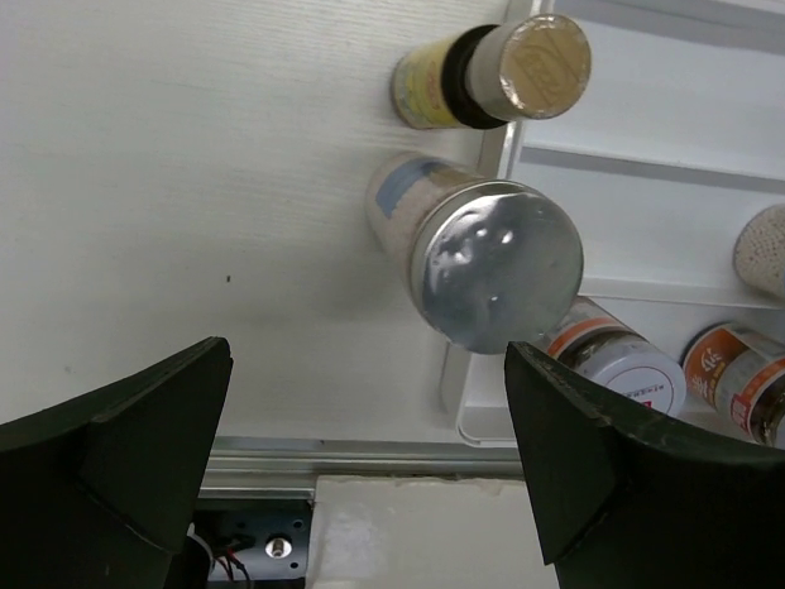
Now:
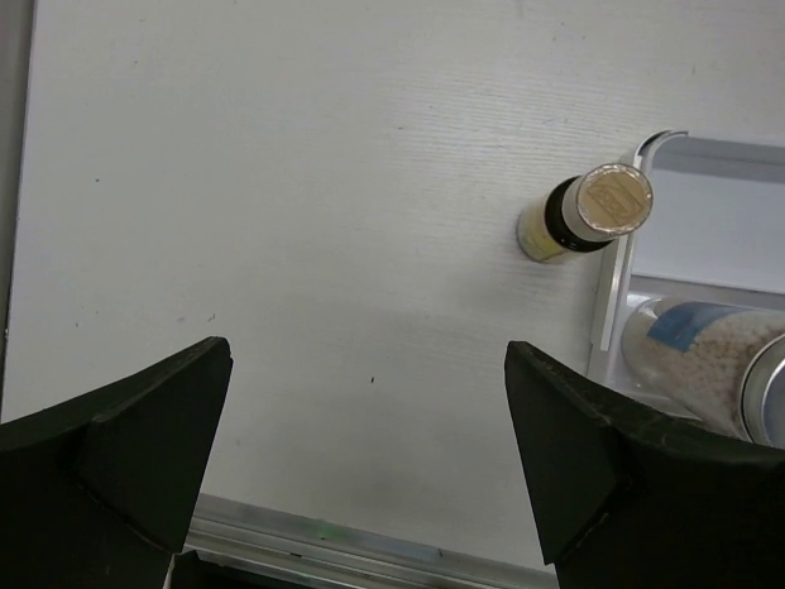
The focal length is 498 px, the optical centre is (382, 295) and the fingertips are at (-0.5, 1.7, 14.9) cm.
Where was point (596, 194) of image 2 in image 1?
[525, 59]
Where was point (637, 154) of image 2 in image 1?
out of view
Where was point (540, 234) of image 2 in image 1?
[431, 102]
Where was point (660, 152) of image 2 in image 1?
out of view
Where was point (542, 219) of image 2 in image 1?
[437, 83]
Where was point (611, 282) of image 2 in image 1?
[498, 157]
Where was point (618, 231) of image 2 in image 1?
[548, 112]
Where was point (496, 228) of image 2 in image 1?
[366, 85]
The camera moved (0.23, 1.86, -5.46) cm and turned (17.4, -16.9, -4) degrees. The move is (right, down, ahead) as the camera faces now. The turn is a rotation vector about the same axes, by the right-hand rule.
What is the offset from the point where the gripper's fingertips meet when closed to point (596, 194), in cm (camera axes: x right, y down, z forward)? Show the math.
In image 1: (525, 59)
Lens distortion: small
Corrected for the turn = (525, 59) rotated by (-17.4, 16.9, 4) degrees = (694, 223)
Parallax in x = 694 − 596 = 98 px
Pixels from centre = 694 − 382 = 312 px
Depth = (focal length × move right − pixels from centre × move ahead) ÷ parallax = (498 × 0.23 − 312 × (-5.46)) ÷ 98 = (114.54 − (-1703.52)) ÷ 98 = 1818.06 ÷ 98 = 18.6 cm
Right of the camera = (x − centre x) × depth ÷ focal length = (596 − 382) × 18.6 ÷ 498 = 8.0 cm
Down from the camera = (y − centre y) × depth ÷ focal length = (194 − 295) × 18.6 ÷ 498 = -3.8 cm
From the fingertips = (right, down, depth) − fingertips = (8.0, -3.8, 18.6) − (-0.5, 1.7, 14.9) = (8.5, -5.5, 3.7) cm
Would closing now pinch that exact spot? no
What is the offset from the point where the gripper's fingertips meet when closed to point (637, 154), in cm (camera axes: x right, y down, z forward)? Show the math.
In image 1: out of view, so can't triangulate
Estimated depth ≈ 28.5 cm
Right of the camera ≈ 14.8 cm
Down from the camera ≈ -8.1 cm
From the fingertips = (right, down, depth) − fingertips = (14.8, -8.1, 28.5) − (-0.5, 1.7, 14.9) = (15.3, -9.8, 13.6) cm
Would closing now pinch that exact spot? no
